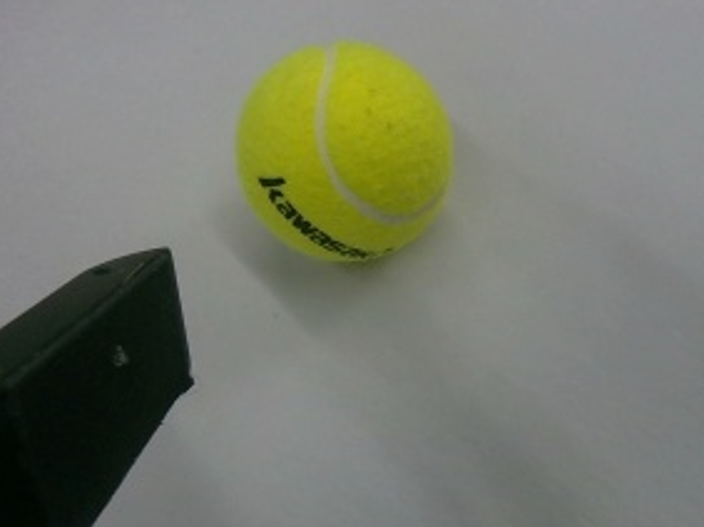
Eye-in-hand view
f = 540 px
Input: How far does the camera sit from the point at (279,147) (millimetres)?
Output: 148 mm, roughly.
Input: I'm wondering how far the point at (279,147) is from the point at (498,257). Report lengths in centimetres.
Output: 9 cm
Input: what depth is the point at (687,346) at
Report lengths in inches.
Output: Somewhere near 7 in.
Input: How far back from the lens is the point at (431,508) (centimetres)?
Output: Its depth is about 15 cm.
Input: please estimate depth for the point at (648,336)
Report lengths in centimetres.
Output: Looks like 17 cm.
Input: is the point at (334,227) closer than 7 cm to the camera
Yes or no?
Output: no
